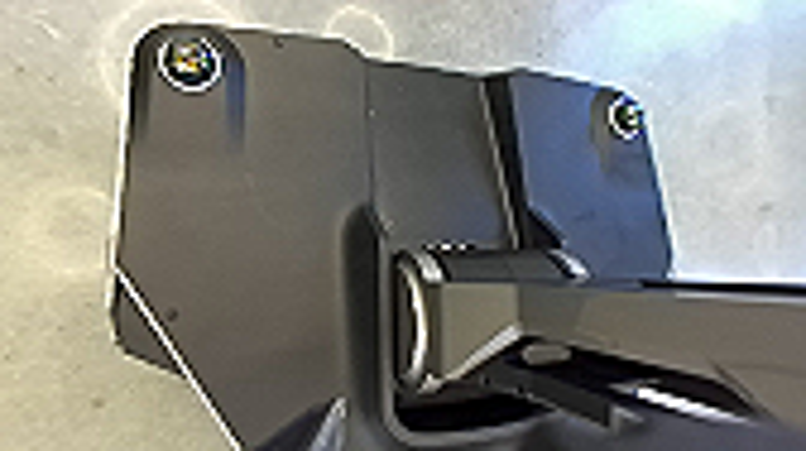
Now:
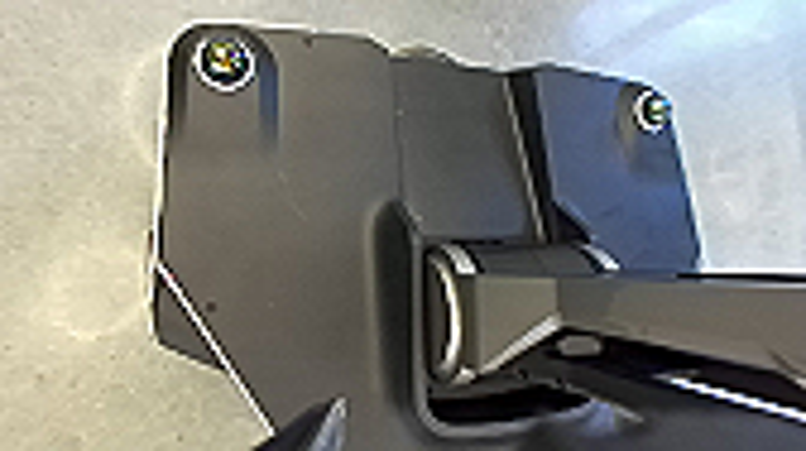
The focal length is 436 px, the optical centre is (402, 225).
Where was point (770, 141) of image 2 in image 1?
[743, 147]
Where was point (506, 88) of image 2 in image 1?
[482, 93]
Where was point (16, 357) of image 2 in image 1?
out of view
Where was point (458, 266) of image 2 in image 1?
[424, 271]
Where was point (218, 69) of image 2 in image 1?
[183, 69]
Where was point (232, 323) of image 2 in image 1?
[195, 332]
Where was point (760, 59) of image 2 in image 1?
[734, 67]
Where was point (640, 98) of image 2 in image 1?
[615, 103]
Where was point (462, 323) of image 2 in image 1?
[429, 331]
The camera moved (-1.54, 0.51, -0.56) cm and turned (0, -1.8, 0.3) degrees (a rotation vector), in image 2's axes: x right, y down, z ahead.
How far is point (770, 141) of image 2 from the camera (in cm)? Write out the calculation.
Same point in image 1: (743, 147)
Lens distortion: small
With the camera's turn undone = (743, 147) rotated by (0, 1.8, -0.3) degrees = (765, 143)
Shift in x = 765 - 770 = -5 px, too small to triangulate
Estimated depth ≈ 114.5 cm
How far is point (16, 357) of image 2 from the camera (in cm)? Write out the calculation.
Same point in image 1: out of view, so can't triangulate
Estimated depth ≈ 60.9 cm
